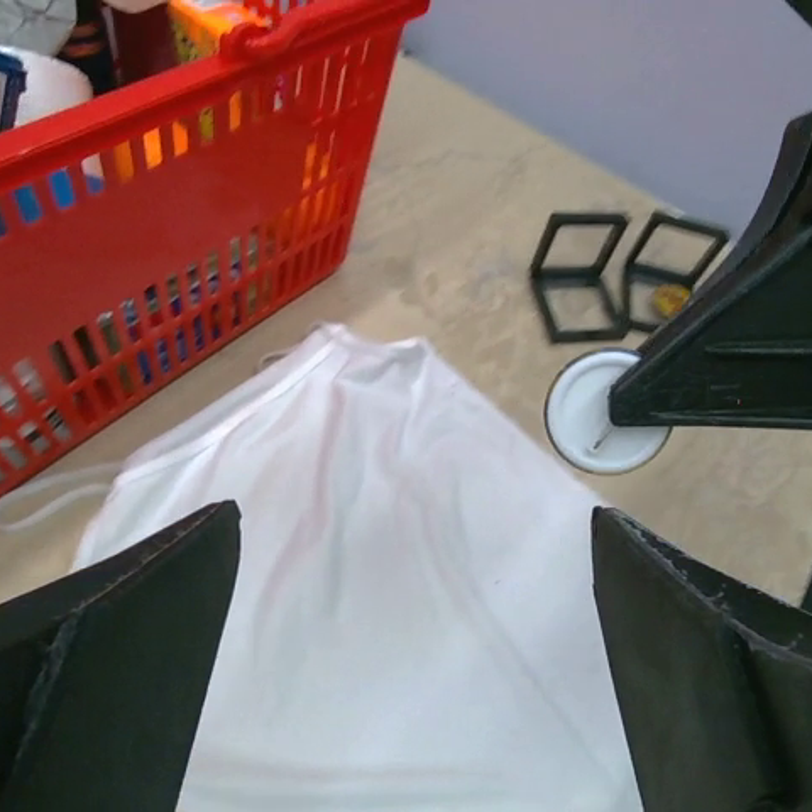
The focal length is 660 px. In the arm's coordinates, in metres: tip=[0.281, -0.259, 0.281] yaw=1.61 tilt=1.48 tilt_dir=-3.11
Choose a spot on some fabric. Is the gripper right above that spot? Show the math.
Fabric: pixel (413, 660)
Going straight down, the gripper lands at: (364, 739)
Offset right in the image ≈ 0.025 m
Offset up in the image ≈ 0.044 m
Image right, in the arm's axes = (cos(yaw), sin(yaw)) = (cos(1.61), sin(1.61)) = (-0.039, 0.999)
Image up, in the arm's axes = (-sin(yaw), cos(yaw)) = (-0.999, -0.039)
Move = offset right * image right + offset up * image up = 0.025 * (-0.039, 0.999) + 0.044 * (-0.999, -0.039) = (-0.045, 0.023) m
New position = tip + move = (0.281, -0.259) + (-0.045, 0.023) = (0.236, -0.236) m
Length of the move = sqrt((-0.045)^2 + 0.023^2) = 0.051 m
Lined up (within 0.02 m)? 0.051 >= 0.02, so no
